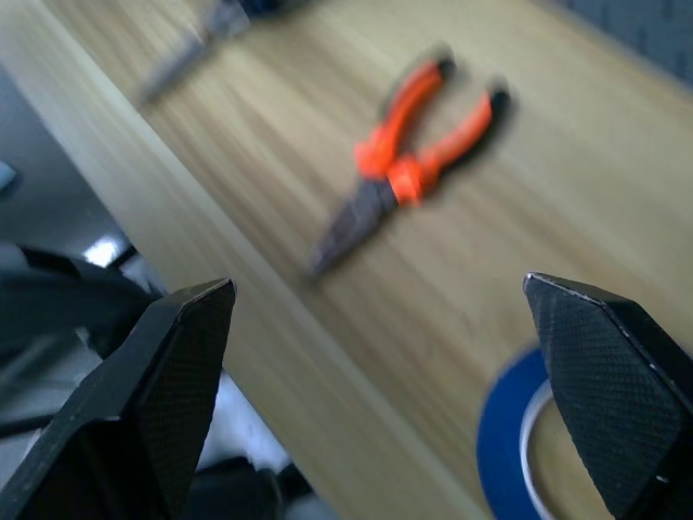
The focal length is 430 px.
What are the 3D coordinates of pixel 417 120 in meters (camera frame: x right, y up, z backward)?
(0.044, 0.076, -0.239)

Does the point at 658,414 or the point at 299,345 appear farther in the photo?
the point at 299,345

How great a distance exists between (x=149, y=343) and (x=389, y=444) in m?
0.160

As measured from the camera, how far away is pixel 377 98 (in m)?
0.251

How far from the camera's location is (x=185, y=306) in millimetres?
77

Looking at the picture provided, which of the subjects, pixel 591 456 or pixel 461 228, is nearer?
pixel 591 456

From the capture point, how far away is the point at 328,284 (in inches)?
8.87

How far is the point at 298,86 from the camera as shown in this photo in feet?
0.862

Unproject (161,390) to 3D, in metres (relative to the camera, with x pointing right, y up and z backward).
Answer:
(-0.027, -0.020, -0.064)

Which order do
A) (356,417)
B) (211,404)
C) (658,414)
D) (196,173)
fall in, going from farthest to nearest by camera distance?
(196,173) → (356,417) → (211,404) → (658,414)

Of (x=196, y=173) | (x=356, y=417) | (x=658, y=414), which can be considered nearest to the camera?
(x=658, y=414)

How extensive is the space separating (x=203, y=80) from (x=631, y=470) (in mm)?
290

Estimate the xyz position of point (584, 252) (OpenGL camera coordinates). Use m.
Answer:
(0.117, 0.002, -0.203)

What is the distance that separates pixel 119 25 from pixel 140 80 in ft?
0.188

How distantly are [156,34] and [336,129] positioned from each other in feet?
0.522

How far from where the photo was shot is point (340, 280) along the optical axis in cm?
22.4

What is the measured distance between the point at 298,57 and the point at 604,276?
215 millimetres

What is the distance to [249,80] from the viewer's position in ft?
0.885

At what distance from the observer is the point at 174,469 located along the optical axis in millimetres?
68

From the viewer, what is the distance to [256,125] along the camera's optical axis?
260 mm

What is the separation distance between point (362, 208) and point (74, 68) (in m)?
0.241

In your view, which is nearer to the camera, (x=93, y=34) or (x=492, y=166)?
(x=492, y=166)

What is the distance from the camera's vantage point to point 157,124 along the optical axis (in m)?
0.276
